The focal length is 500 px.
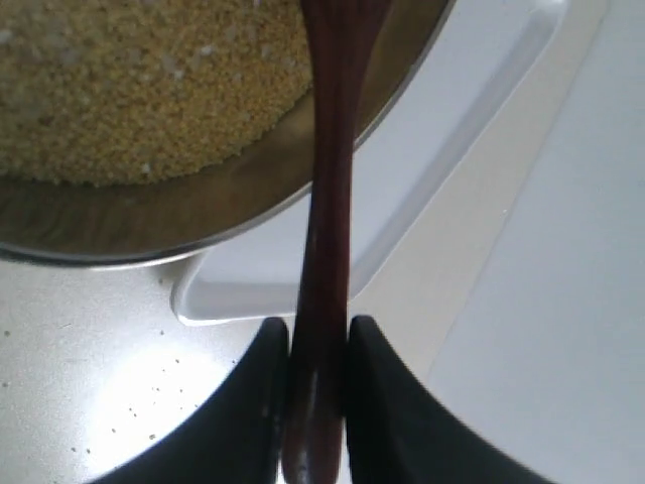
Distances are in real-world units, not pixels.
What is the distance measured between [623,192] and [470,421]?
1.871ft

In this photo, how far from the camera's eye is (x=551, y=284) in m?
0.596

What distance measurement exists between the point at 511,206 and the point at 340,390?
0.524 metres

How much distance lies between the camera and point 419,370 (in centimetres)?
82.3

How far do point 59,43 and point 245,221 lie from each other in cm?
5.9

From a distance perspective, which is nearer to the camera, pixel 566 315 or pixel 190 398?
pixel 190 398

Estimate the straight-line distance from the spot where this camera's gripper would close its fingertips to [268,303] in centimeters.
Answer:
18.3

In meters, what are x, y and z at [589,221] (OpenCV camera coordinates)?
(0.276, 0.000, 0.516)

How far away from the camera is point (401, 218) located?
1.205 ft

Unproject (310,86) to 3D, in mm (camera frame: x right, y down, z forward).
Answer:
(-3, -40, 147)

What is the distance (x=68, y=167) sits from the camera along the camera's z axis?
0.110m

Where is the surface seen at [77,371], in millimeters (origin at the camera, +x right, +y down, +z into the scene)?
(-111, 68, 228)

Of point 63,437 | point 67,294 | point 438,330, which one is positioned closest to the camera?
point 67,294

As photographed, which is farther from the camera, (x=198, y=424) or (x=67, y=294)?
(x=67, y=294)

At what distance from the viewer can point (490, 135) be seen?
1.306ft

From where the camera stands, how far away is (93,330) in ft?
0.716

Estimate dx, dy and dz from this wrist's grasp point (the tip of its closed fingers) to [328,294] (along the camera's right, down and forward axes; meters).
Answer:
(0.002, -0.016, -0.014)

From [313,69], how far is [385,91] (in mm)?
41

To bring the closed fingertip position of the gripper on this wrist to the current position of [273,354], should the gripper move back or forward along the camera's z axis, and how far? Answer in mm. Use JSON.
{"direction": "back", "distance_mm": 25}

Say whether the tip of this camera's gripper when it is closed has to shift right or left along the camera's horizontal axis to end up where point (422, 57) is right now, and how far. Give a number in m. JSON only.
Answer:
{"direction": "right", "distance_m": 0.030}

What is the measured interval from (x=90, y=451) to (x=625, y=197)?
480 mm

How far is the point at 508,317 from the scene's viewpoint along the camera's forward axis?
0.678 metres

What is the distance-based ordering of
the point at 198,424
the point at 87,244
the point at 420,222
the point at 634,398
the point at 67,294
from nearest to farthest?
1. the point at 198,424
2. the point at 87,244
3. the point at 67,294
4. the point at 420,222
5. the point at 634,398

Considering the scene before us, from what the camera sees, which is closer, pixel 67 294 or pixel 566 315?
pixel 67 294

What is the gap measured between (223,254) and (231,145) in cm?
11.6

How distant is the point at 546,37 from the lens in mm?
331

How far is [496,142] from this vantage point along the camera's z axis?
418 millimetres
